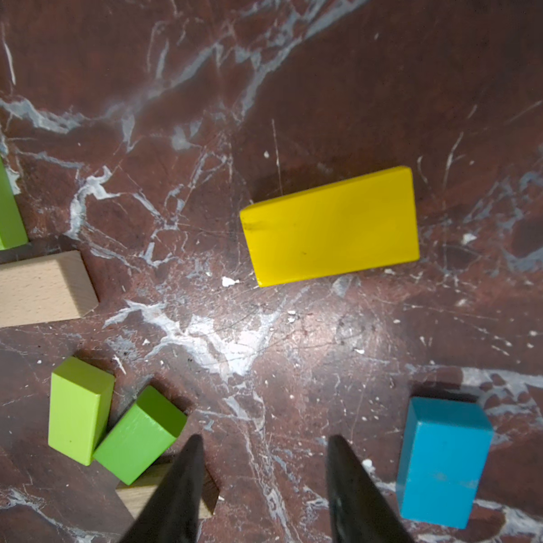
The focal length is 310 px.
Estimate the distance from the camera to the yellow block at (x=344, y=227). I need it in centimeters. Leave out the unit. 10.9
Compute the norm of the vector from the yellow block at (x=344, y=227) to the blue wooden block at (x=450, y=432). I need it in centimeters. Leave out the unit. 9.6
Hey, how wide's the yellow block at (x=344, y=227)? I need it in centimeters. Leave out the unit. 3.0
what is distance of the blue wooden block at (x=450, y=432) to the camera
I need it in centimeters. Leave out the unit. 12.9
